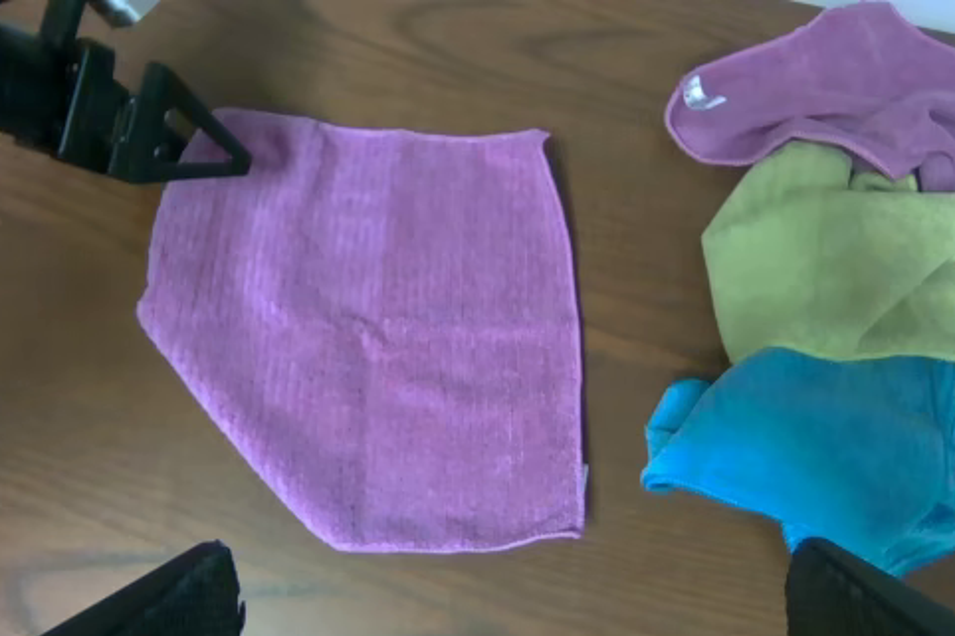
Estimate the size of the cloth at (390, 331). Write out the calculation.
Physical size ≈ 28.2 cm
Opposite edges: (147, 331), (577, 331)
Size in pixels = 577 − 147 = 430 px
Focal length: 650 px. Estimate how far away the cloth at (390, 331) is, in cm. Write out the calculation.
Distance from the camera = focal length × physical size ÷ size in pixels = 650 × 28.2 ÷ 430 = 42.6 cm
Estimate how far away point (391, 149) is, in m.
0.48
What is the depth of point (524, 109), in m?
0.49
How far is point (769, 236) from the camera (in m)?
0.43
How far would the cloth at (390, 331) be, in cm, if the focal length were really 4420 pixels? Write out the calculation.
Distance from the camera = focal length × physical size ÷ size in pixels = 4420 × 28.2 ÷ 430 = 289.9 cm
